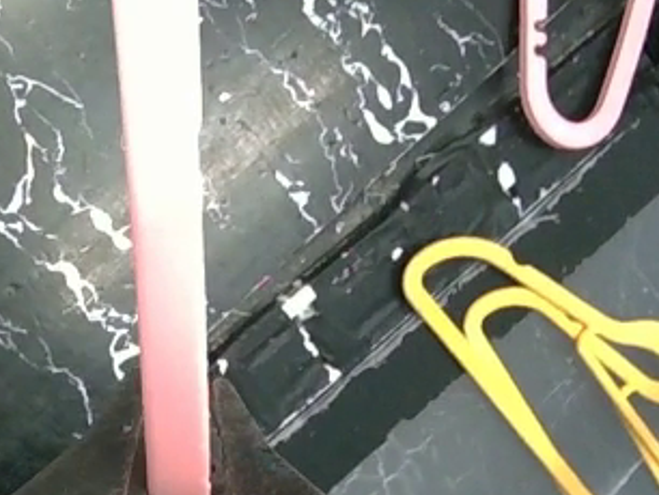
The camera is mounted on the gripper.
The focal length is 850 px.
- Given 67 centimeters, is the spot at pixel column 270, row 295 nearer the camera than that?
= yep
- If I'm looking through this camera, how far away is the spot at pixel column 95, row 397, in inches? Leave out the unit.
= 18.0
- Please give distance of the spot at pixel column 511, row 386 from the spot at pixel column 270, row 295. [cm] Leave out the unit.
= 18.4
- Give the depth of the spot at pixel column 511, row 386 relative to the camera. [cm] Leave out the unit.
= 57.9
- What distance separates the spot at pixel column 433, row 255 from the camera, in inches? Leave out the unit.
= 21.0
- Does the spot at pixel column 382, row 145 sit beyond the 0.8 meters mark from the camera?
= nope
